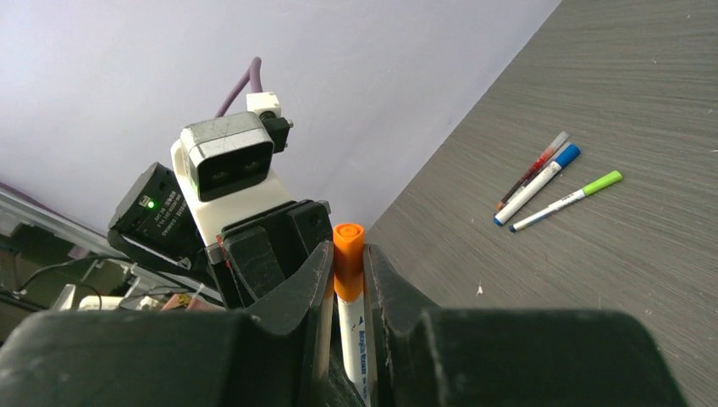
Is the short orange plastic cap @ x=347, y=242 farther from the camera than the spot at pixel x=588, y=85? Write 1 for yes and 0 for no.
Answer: 0
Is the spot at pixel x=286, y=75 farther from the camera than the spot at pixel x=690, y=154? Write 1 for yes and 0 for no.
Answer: 1
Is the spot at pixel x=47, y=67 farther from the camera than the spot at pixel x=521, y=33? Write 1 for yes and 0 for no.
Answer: 0
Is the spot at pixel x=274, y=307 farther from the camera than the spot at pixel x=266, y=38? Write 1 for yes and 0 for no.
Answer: 0
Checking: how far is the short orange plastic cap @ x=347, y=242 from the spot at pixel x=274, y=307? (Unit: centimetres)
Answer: Approximately 5 cm.
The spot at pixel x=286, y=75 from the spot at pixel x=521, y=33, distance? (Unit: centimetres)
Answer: roughly 50 cm
